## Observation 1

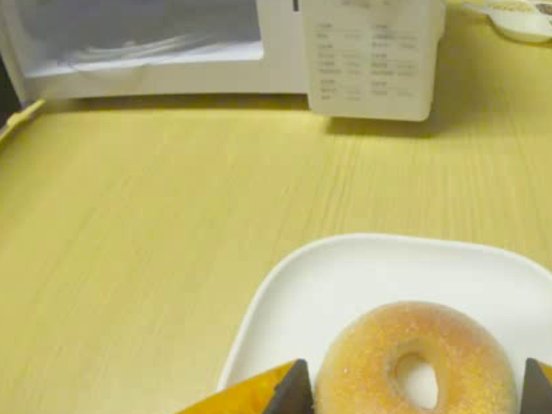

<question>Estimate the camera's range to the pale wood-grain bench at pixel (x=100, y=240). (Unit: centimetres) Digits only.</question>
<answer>26.3</answer>
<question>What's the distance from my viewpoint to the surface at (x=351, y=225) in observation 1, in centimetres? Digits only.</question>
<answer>22.8</answer>
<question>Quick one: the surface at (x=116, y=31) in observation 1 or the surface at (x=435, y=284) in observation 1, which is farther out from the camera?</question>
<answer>surface at (x=116, y=31) in observation 1</answer>
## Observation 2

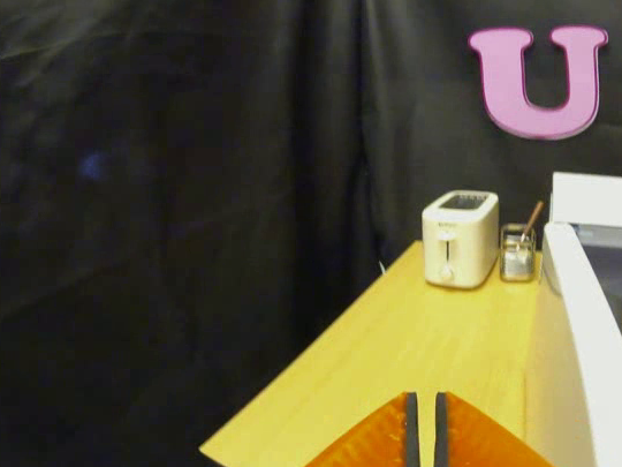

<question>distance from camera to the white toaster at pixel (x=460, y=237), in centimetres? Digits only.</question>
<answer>60.8</answer>
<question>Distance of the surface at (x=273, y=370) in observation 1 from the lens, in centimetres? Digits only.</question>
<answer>14.1</answer>
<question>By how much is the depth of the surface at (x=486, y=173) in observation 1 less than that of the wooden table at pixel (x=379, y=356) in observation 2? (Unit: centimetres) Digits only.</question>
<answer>27.0</answer>
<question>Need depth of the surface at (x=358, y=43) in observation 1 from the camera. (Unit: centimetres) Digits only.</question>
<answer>23.8</answer>
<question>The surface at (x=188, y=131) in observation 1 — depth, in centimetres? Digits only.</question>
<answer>33.5</answer>
